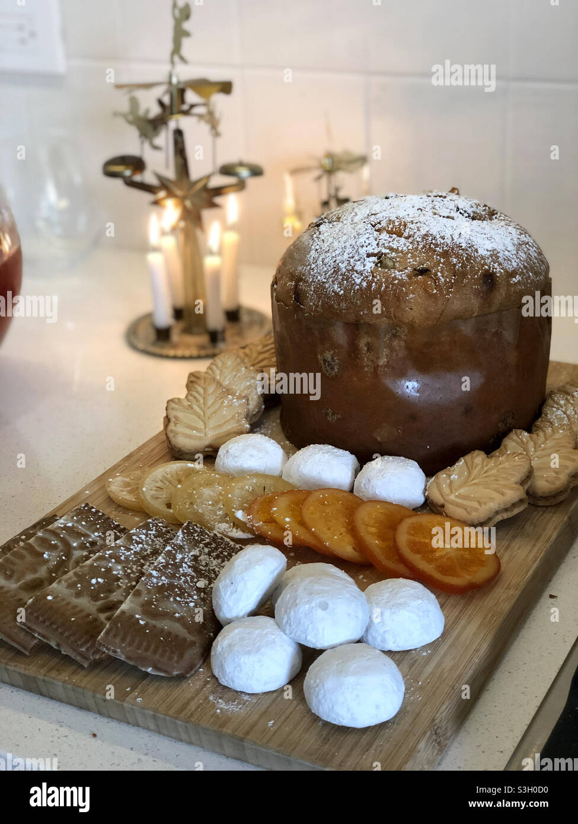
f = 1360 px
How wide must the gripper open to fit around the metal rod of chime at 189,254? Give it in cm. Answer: 1.5 centimeters.
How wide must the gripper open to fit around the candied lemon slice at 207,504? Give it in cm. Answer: 4.9 centimeters.
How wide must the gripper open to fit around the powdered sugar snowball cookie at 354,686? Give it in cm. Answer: 4.8 centimeters.
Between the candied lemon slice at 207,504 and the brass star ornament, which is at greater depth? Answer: The brass star ornament.
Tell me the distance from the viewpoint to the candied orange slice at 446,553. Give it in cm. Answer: 73.1 centimeters.
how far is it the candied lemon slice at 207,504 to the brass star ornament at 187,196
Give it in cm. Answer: 35.5 centimeters.
